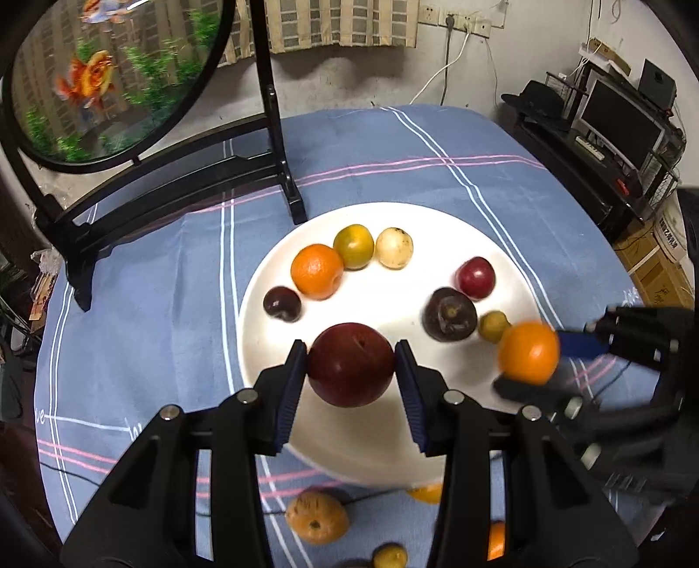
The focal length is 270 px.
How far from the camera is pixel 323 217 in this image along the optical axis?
0.850ft

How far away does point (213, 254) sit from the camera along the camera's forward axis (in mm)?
276

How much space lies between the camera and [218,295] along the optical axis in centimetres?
24.7

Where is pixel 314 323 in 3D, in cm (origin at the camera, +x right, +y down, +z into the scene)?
(-3.0, 4.1, 22.8)

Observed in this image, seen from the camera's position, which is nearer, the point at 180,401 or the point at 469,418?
the point at 469,418

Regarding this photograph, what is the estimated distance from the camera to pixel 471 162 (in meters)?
0.342

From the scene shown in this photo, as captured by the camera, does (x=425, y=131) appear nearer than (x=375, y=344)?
No

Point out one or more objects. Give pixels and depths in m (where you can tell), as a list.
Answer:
- monitor [621, 118]
- black stand [175, 162]
- dark red apple [352, 364]: 0.107 m
- dark plum [450, 313]: 0.205 m
- blue striped tablecloth [144, 280]: 0.253 m
- tangerine [317, 271]: 0.213 m

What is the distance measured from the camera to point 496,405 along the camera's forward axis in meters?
0.170

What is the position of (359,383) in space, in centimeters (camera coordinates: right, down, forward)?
(0.4, 4.5, 10.7)

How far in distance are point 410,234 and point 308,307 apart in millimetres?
126

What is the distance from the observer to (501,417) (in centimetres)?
6.9

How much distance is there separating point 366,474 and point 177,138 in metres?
1.082

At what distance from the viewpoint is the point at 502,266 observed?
0.232 m

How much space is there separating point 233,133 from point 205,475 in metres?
0.339

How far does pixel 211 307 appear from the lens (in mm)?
238

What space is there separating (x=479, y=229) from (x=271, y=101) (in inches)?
10.60
